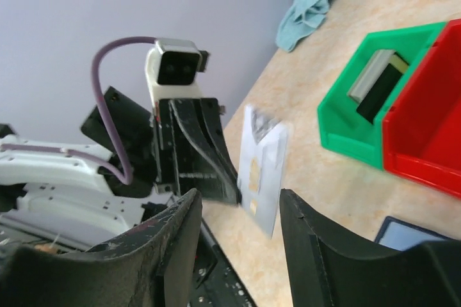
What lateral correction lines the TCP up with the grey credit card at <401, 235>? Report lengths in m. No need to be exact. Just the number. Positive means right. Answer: +0.17
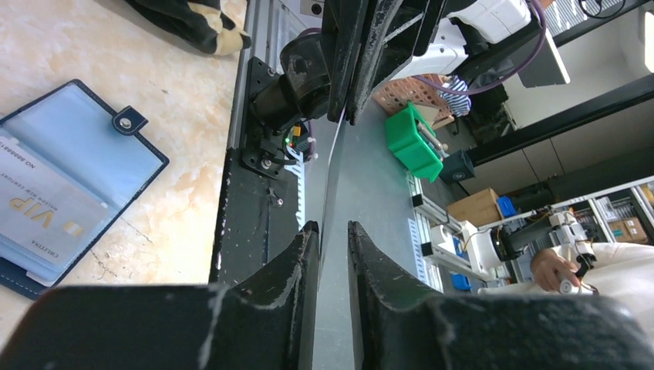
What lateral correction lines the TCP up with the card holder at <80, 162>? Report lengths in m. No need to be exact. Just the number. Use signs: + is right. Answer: -0.20
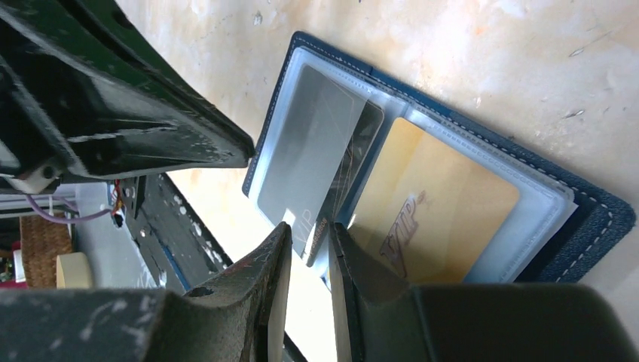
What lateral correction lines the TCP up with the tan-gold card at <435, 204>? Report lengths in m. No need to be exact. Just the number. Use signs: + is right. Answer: +0.04
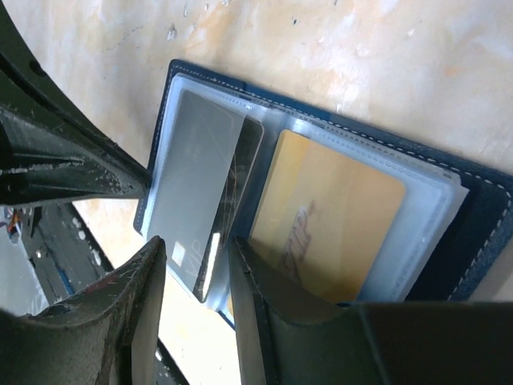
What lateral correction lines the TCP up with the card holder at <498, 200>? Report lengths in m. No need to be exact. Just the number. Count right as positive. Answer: +0.08
